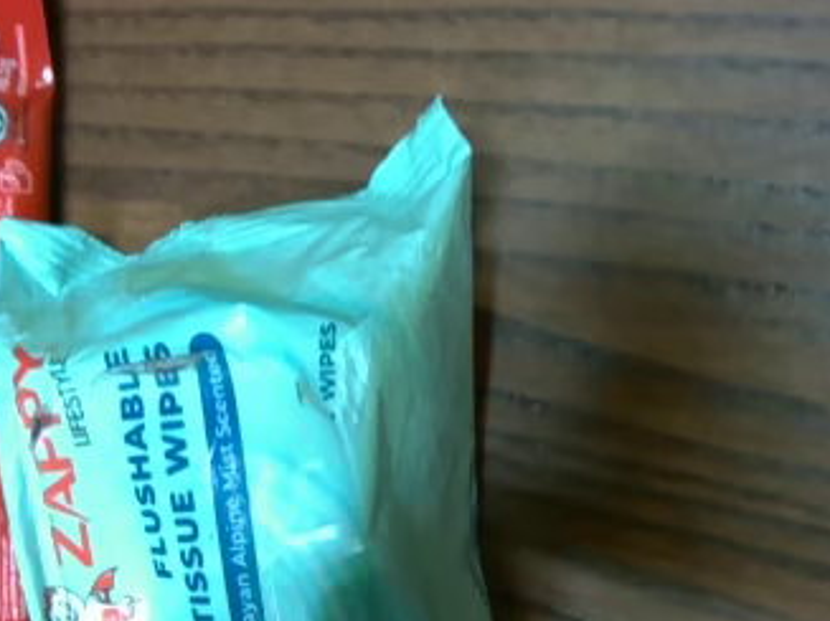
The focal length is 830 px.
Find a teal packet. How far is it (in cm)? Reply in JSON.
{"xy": [229, 371], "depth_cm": 10.6}
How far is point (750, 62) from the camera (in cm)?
11.5
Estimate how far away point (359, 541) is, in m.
0.104
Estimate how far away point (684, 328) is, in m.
0.120
